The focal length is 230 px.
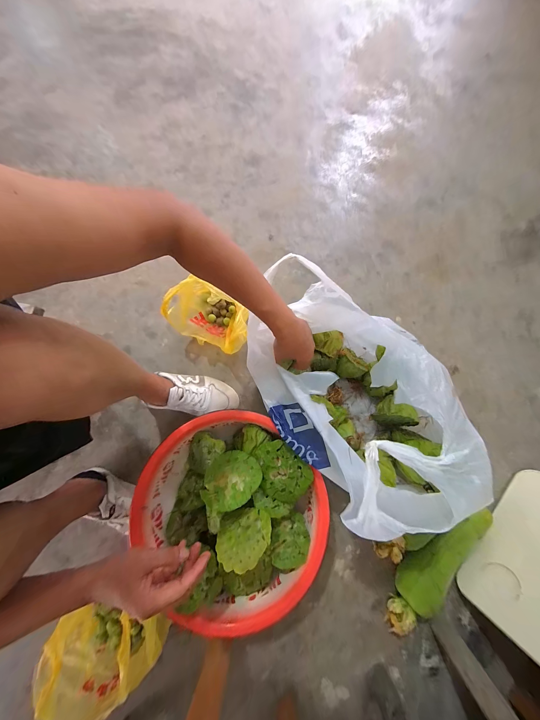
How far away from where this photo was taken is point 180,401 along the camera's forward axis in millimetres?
501

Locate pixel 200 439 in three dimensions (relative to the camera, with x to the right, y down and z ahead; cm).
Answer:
(-14.4, 16.4, 47.9)

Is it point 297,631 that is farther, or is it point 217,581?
point 297,631

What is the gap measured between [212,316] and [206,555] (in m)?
0.492

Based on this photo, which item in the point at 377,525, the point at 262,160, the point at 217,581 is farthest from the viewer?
the point at 262,160

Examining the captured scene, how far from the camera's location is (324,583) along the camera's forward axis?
480 mm

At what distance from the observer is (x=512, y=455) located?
0.522 metres

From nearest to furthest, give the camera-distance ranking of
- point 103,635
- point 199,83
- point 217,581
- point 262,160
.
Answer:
point 217,581
point 103,635
point 262,160
point 199,83

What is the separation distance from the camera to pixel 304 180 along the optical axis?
0.767 m

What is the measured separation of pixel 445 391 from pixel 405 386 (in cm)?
5.9

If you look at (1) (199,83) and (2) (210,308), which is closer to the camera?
(2) (210,308)

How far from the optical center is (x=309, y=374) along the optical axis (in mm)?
369

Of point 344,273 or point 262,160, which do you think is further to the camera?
point 262,160

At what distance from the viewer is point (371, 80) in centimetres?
88.0

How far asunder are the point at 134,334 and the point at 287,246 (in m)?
0.501

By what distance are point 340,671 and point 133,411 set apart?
0.668 m

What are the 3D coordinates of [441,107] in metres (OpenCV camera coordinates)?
(0.613, -0.900, 0.839)

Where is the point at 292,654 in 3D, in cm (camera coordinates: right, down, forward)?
(4.3, 57.1, 45.1)

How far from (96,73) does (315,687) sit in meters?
1.927

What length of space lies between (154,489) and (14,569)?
0.203 metres

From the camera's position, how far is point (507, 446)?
52.7 centimetres

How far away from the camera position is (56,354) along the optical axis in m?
0.198

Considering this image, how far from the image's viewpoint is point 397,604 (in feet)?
1.402
